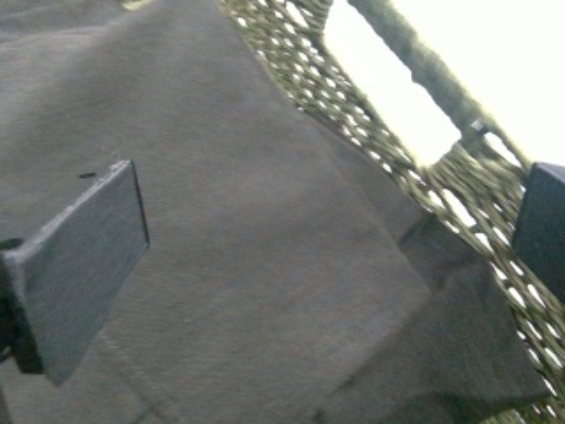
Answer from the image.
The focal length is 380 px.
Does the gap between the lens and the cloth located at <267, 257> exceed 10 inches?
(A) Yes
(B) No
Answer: (B)
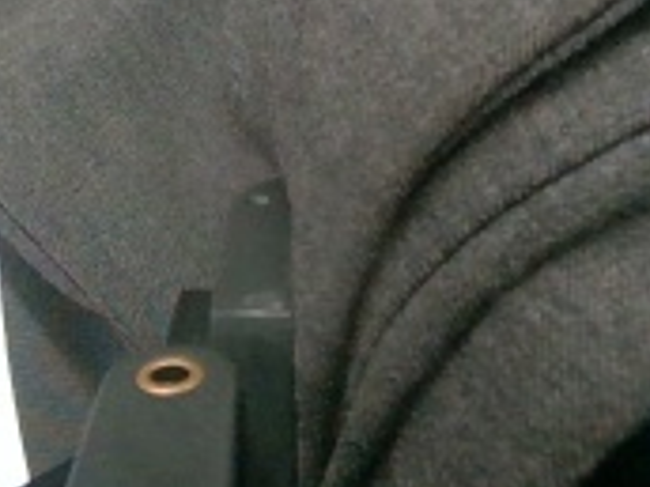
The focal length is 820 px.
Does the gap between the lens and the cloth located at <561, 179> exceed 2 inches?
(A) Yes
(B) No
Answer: (A)
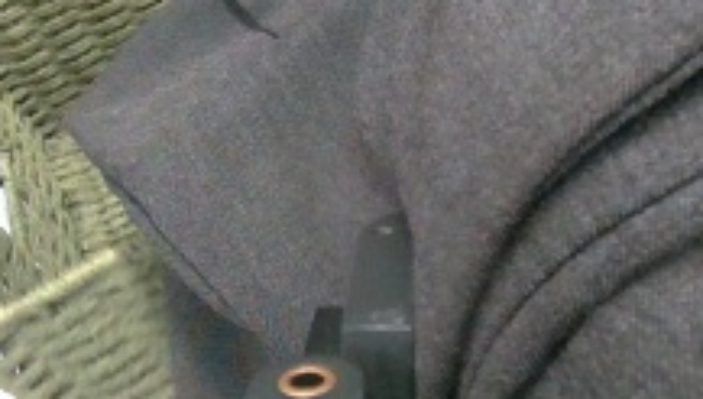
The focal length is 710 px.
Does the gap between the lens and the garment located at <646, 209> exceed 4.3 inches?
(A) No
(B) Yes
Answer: (A)
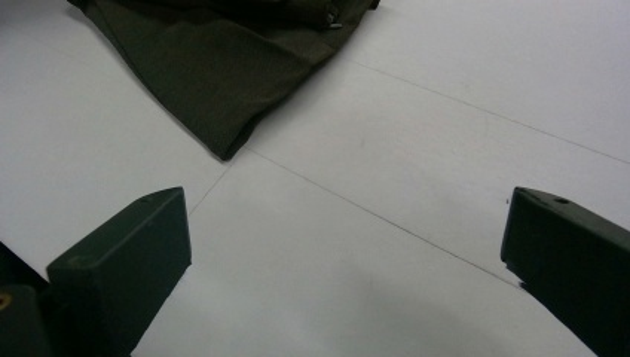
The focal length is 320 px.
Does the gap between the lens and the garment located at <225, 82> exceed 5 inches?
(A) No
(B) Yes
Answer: (B)
